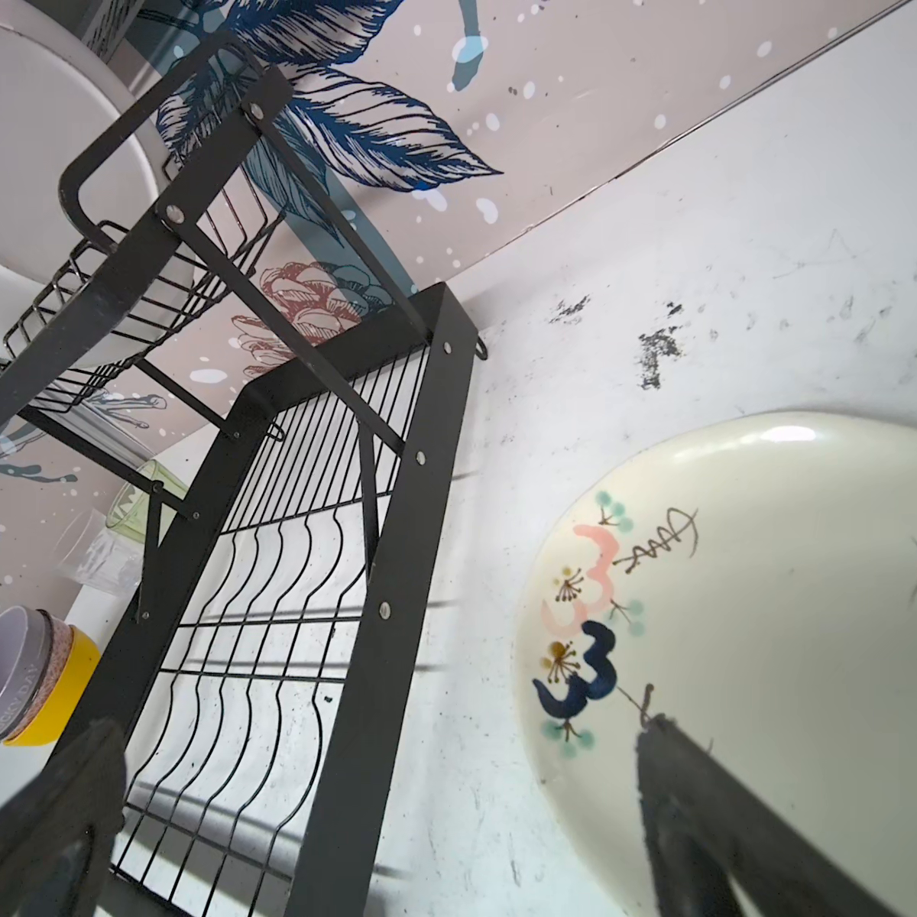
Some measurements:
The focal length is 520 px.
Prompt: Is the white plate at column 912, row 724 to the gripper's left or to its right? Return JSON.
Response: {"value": "right"}

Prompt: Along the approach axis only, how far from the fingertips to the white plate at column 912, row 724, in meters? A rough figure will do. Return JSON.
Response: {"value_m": 0.05}

